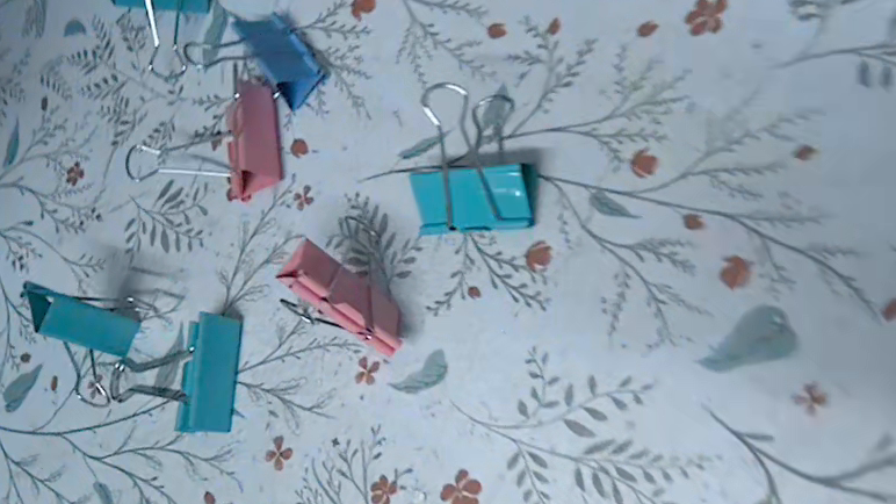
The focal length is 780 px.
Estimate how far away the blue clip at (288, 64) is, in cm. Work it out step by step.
Physical size ≈ 4.9 cm
Edges: (254, 20), (311, 93)
Size in the image = √((311 - 254)² + (93 - 20)²) = 93 px
Distance = focal length · physical size / size in the image = 780 · 4.9 / 93 = 41.1 cm
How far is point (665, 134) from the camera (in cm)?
30.6
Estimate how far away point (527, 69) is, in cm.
34.1
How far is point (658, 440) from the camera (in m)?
0.28
